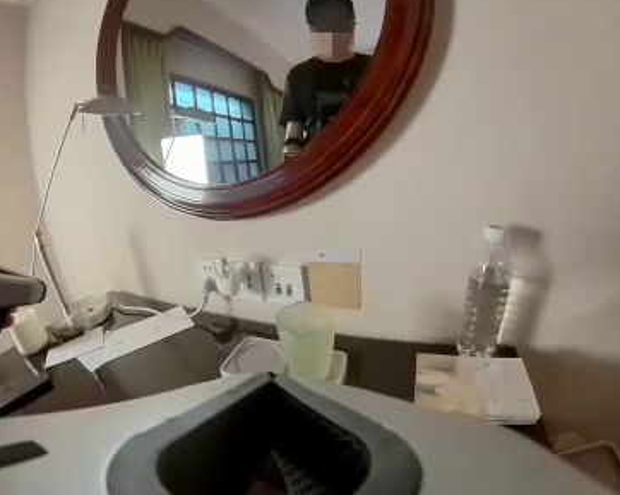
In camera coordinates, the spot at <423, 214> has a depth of 15.5 in.
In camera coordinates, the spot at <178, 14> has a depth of 15.5 in.
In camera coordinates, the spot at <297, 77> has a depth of 14.8 in.
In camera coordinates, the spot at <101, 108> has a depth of 13.1 in.
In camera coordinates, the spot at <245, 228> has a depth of 20.0 in.
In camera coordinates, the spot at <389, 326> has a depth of 18.6 in.
